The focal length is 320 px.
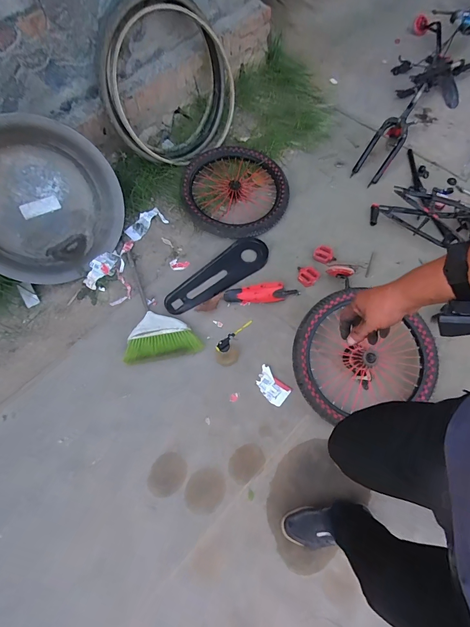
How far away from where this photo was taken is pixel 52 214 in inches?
53.33

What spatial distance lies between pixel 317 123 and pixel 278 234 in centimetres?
73.0

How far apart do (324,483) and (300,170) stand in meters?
1.357

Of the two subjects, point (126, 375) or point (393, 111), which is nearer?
point (126, 375)

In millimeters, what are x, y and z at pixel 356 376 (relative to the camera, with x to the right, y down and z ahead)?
(418, 216, 1119)

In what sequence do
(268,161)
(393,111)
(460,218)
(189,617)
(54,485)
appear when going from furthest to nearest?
(393,111) → (268,161) → (460,218) → (54,485) → (189,617)

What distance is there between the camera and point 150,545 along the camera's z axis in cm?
97.3

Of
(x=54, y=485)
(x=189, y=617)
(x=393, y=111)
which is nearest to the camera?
(x=189, y=617)

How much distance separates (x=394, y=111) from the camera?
1.775m

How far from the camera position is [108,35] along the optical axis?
4.135ft

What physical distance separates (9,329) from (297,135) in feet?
5.202

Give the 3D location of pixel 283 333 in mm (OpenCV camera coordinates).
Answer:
(190, 77, 1260)

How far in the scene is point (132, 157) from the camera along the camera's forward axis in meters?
1.500

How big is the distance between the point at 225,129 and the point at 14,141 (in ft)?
3.479

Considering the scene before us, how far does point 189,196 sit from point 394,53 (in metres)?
1.522

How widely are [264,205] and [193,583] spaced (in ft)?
4.775

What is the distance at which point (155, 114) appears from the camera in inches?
63.19

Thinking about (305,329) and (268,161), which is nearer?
(305,329)

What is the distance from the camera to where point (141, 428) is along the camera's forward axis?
3.647ft

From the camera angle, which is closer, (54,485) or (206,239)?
(54,485)

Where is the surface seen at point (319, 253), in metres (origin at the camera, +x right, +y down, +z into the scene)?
(0.363, -0.259, 1.395)

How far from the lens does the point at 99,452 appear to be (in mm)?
1072

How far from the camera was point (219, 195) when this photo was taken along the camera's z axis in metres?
1.483
